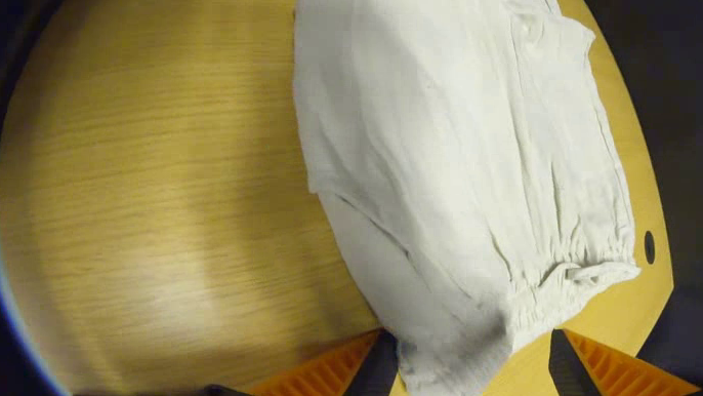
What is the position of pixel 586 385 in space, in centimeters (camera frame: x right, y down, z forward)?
(6.7, 7.1, 6.8)

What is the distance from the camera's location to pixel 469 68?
18.6 cm

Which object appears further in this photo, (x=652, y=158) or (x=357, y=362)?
(x=652, y=158)

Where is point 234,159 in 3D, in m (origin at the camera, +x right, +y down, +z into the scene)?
(-0.050, -0.017, 0.130)

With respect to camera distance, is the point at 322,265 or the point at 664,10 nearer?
the point at 322,265

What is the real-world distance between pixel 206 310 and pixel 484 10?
28.4cm

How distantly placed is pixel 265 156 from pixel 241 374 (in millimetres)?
101

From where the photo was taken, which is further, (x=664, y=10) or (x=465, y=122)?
(x=664, y=10)

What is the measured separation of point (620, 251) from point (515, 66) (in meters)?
0.208

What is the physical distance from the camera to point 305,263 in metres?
0.134

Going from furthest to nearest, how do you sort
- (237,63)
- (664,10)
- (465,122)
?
1. (664,10)
2. (465,122)
3. (237,63)

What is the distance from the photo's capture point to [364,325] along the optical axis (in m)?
0.137

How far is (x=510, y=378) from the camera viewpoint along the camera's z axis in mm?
161

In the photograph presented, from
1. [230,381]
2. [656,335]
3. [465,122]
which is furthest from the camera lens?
[656,335]

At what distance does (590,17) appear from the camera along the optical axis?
1.170 feet

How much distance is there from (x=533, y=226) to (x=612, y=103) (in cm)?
29.9

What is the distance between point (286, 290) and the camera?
0.421ft

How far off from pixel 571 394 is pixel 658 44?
536 millimetres

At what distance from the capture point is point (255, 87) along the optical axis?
13.8 cm

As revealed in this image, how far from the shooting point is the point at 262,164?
13.5cm

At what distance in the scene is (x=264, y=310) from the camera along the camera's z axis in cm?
12.3

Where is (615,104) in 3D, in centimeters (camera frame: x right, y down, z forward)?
(33.3, -14.6, 30.9)

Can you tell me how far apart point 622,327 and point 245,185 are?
0.368m
